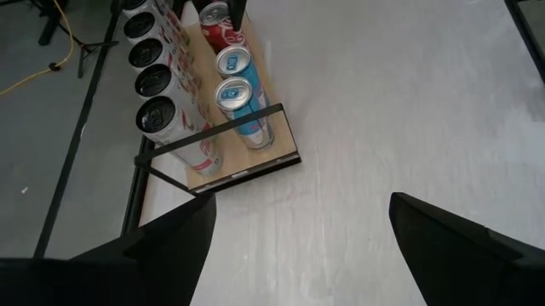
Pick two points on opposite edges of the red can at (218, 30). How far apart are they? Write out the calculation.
Physical size: about 5.0 cm
Endpoints: (206, 38), (231, 24)
Size in pixels = sqrt((231 - 206)^2 + (38 - 24)^2) = 29 px
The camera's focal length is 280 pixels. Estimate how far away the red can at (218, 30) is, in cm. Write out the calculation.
Depth = focal length * physical size / size in pixels = 280 * 5.0 / 29 = 48.3 cm
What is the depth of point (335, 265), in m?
0.414
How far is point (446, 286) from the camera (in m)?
0.075
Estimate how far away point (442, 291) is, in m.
0.077
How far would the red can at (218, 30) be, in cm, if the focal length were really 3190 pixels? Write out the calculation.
Depth = focal length * physical size / size in pixels = 3190 * 5.0 / 29 = 550.0 cm
